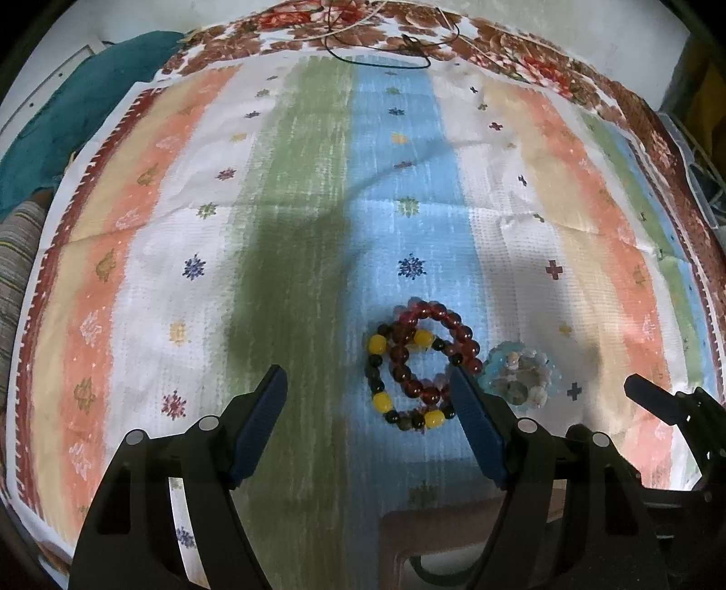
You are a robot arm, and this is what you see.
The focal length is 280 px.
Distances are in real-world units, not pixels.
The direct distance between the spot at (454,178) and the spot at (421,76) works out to 26.3 cm.
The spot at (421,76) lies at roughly 34.8 cm from the camera.
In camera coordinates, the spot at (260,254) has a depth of 21.5 cm.
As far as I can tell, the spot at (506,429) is 7.3 cm from the camera.
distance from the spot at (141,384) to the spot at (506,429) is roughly 24.6 cm
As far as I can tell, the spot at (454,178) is 25.7 cm from the camera.
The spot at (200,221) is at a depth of 22.1 cm.
